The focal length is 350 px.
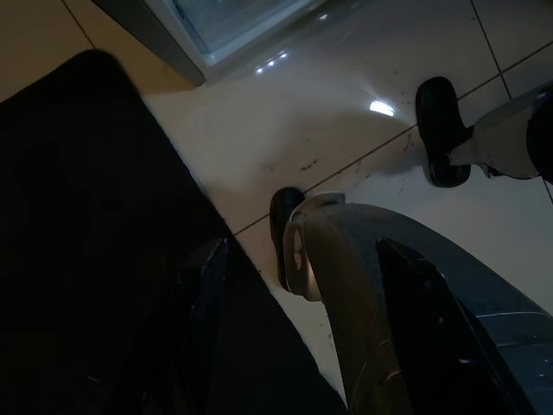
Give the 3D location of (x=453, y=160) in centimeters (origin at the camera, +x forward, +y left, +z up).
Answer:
(57.6, -29.4, 8.1)

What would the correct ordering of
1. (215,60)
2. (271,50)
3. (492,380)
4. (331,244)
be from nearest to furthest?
(492,380), (331,244), (215,60), (271,50)

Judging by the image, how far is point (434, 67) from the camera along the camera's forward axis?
0.592m

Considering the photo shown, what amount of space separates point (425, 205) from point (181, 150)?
0.448 m

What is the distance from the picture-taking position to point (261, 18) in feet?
1.498

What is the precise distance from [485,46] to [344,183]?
0.334 m

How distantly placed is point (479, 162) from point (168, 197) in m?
0.485

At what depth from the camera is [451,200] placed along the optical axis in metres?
0.636

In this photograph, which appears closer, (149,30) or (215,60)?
(149,30)

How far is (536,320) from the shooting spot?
0.423ft

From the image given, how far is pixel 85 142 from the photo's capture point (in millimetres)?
573

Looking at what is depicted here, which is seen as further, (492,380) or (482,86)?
(482,86)

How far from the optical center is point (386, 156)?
2.019 feet

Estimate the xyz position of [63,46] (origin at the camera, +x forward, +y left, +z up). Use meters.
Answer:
(0.546, 0.337, 0.258)

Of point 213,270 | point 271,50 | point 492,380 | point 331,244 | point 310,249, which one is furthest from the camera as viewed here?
point 271,50

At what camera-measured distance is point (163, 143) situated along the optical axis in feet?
1.911

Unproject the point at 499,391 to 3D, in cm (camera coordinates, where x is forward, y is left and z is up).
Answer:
(5.9, -3.8, -3.1)

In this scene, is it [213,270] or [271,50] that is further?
[271,50]

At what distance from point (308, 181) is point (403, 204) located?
0.180m

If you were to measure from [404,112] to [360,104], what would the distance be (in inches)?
3.16

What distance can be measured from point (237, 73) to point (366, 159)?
0.870 feet

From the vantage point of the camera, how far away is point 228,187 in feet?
1.986

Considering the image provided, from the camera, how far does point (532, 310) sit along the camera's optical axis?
0.134 meters
